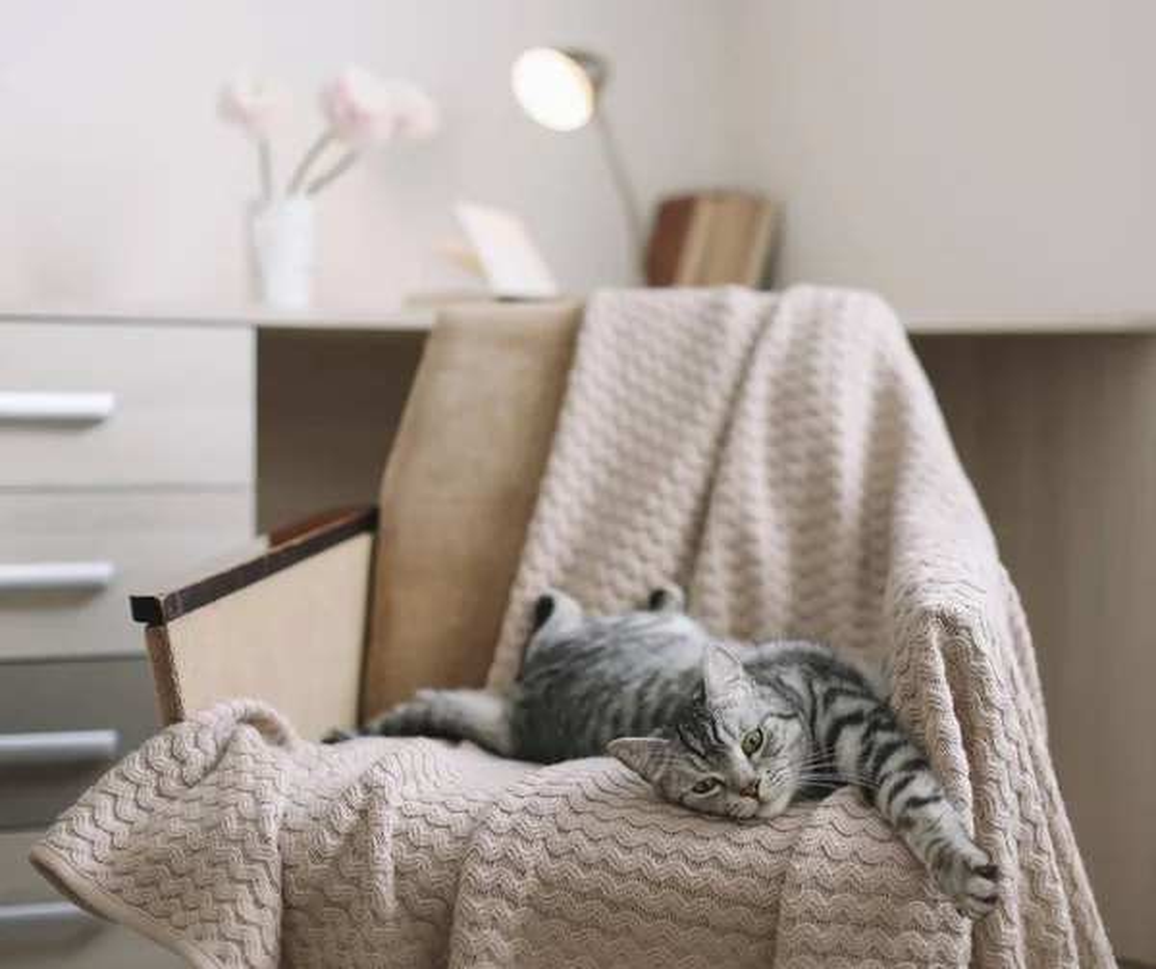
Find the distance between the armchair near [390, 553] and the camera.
Maybe 231.3 centimeters.
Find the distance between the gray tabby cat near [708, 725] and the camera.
Maybe 180.4 centimeters.
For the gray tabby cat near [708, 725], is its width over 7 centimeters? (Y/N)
Y
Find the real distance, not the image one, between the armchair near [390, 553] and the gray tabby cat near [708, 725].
Roughly 60.4 centimeters in a straight line.
